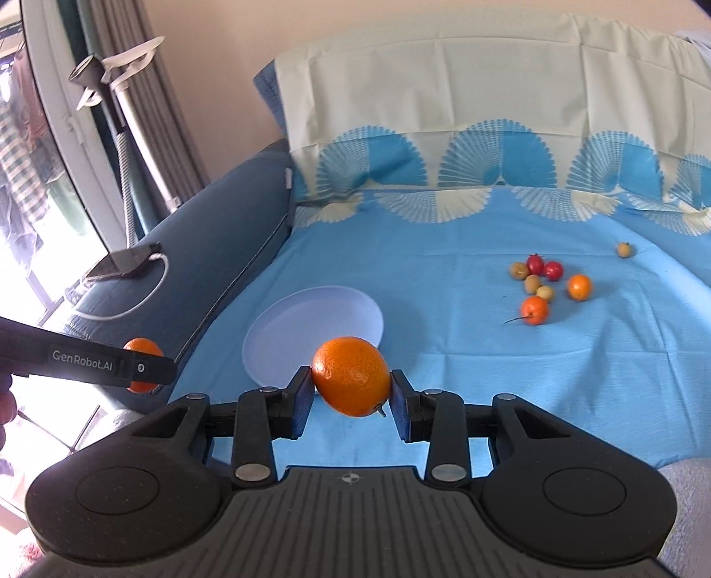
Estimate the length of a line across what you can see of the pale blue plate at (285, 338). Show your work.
Actual span ~ 20.3 cm
Opposite edges: (242, 360), (375, 302)
Span in the image = sqrt((375 - 242)**2 + (360 - 302)**2) = 145 px
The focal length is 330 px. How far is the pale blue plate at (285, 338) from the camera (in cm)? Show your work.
Distance = focal length * actual span / span in the image = 330 * 20.3 / 145 = 46.2 cm
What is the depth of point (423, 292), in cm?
50.2
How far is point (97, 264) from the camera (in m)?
0.47
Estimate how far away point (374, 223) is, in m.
0.69
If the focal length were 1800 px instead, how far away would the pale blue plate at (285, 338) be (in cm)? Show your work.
Distance = focal length * actual span / span in the image = 1800 * 20.3 / 145 = 252.0 cm
